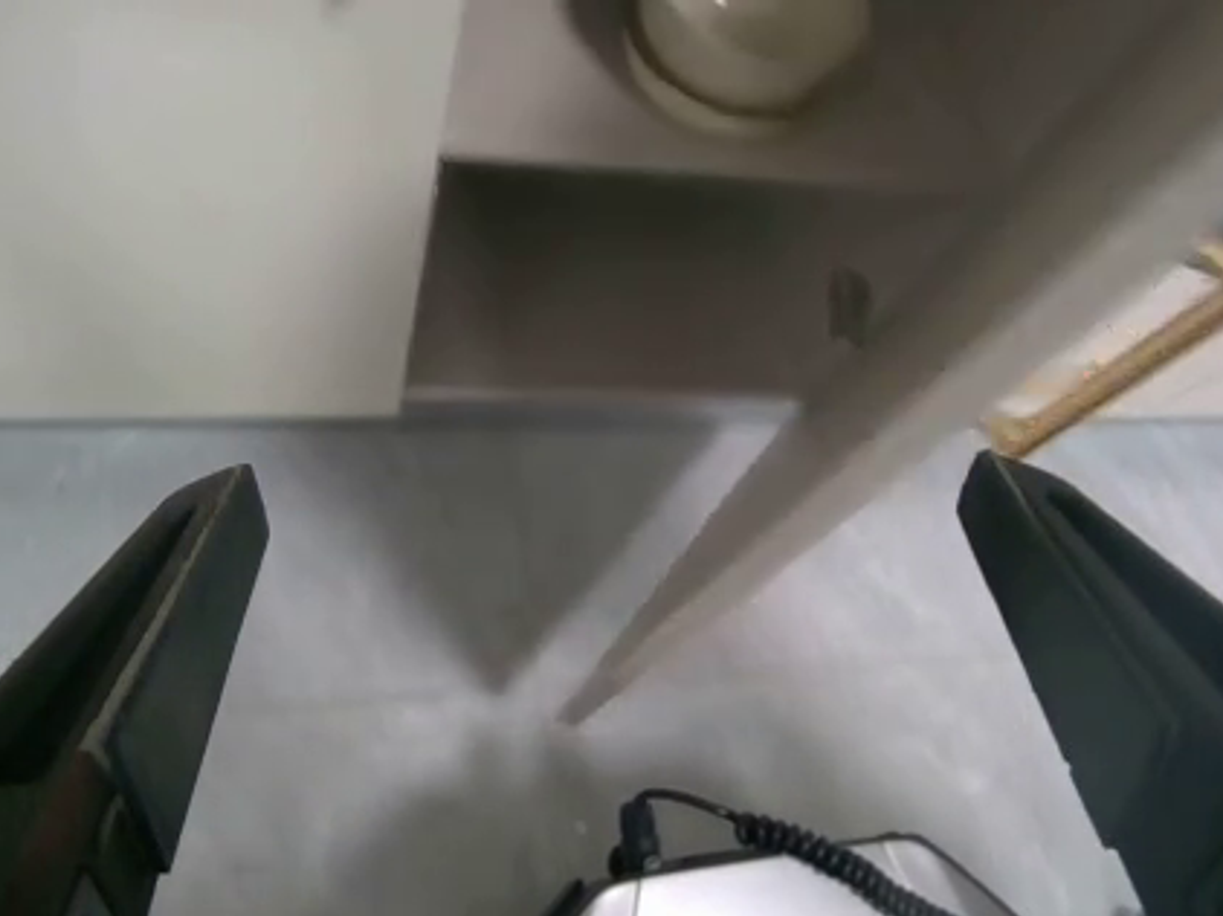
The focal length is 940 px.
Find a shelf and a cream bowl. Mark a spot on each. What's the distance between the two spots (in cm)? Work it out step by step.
Shelf: pixel (581, 105), depth ≈ 57.9 cm
Cream bowl: pixel (749, 44), depth ≈ 54.8 cm
Offset across the image ≈ 10.1 cm
Depth offset = 57.9 - 54.8 = 3.1 cm
Distance = sqrt(offset across the image^2 + depth offset^2) = sqrt(10.1^2 + 3.1^2) = 10.6 cm
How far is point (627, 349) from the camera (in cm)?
85.1
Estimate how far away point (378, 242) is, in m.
0.599
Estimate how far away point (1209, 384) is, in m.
0.963
